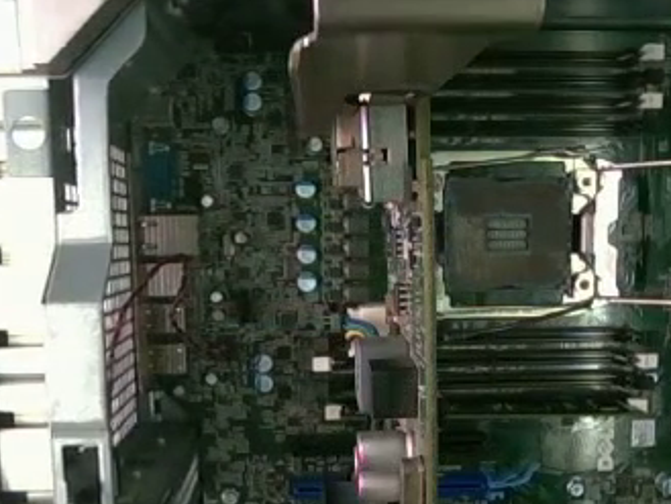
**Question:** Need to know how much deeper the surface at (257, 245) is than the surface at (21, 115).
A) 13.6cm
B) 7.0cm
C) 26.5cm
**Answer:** A

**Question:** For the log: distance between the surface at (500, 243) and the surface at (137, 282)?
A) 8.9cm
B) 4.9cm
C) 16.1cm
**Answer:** C

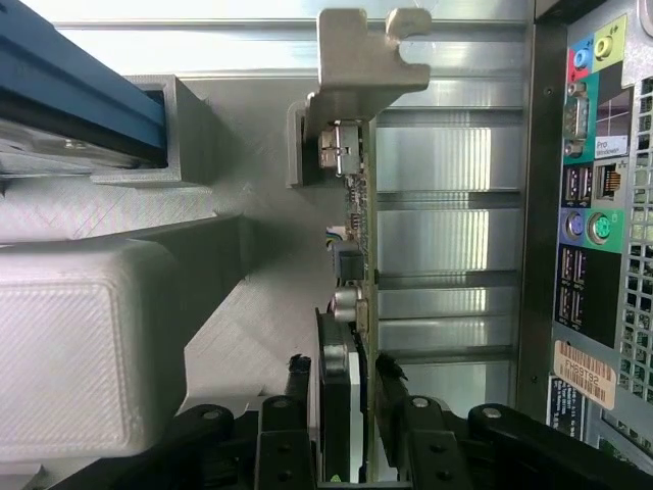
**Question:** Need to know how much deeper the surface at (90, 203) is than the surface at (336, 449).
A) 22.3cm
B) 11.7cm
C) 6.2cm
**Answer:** C

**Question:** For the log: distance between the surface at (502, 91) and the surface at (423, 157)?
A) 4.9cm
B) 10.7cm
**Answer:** A

